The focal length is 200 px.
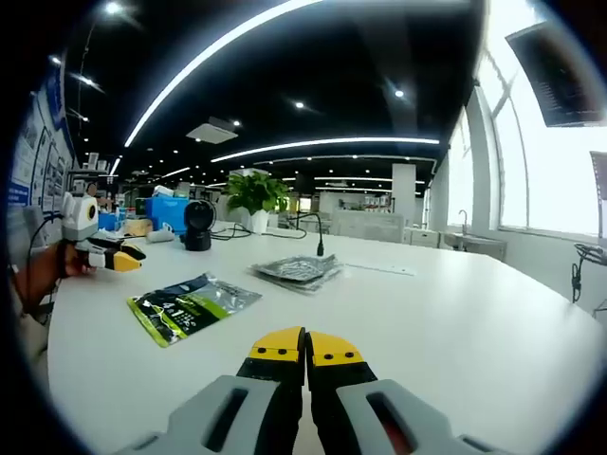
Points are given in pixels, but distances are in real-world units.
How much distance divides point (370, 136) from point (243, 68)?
2.79 meters

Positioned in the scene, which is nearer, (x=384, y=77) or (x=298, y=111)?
(x=384, y=77)

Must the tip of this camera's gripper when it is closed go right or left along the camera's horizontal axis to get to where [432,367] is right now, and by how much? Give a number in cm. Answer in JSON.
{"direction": "right", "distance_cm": 9.3}

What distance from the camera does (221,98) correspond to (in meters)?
2.61

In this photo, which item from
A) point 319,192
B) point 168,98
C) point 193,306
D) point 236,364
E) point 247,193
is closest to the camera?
point 236,364

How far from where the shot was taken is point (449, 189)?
3469 mm

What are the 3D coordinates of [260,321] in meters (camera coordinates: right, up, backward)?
(-0.059, -0.097, -0.201)

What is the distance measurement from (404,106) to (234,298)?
141.80 inches

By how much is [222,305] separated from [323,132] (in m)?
4.31

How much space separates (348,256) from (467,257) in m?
0.55

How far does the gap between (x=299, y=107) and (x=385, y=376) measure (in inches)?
147.99

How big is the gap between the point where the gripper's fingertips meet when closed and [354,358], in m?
0.06

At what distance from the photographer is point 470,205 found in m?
2.20

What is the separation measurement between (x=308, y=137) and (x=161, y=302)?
4.59 m

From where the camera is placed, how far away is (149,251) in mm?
398

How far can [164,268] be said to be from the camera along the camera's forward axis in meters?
0.31

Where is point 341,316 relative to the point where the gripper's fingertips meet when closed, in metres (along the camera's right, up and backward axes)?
(0.023, -0.046, -0.104)

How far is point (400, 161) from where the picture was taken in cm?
494.0

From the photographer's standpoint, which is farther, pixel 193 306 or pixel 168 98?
pixel 168 98

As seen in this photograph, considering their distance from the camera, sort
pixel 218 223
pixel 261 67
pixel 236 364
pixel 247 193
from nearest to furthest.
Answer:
pixel 236 364 < pixel 247 193 < pixel 218 223 < pixel 261 67

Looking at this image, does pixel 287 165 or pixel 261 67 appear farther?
pixel 287 165

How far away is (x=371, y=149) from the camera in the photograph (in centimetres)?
456.6

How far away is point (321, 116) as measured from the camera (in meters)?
3.27

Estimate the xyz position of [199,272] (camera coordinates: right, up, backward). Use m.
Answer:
(-0.213, -0.072, -0.326)

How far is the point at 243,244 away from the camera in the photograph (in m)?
0.65

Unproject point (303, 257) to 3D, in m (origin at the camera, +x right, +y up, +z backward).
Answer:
(-0.025, -0.054, -0.454)

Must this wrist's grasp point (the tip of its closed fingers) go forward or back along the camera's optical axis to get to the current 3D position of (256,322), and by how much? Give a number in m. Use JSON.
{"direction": "forward", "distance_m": 0.070}
